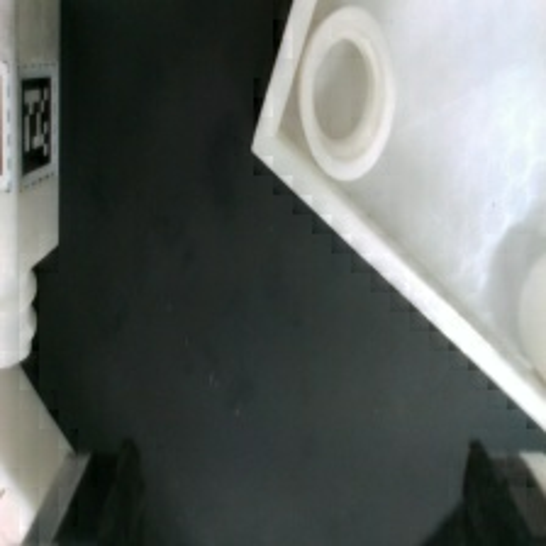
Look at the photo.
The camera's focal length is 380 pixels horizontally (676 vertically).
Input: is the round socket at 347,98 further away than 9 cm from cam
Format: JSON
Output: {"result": true}
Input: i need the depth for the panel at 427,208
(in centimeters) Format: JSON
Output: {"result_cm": 17.2}
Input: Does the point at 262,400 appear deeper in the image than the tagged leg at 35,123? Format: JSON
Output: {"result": true}
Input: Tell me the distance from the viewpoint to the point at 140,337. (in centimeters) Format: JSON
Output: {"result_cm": 17.9}
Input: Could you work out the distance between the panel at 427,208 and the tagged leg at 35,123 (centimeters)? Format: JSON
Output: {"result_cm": 16.2}
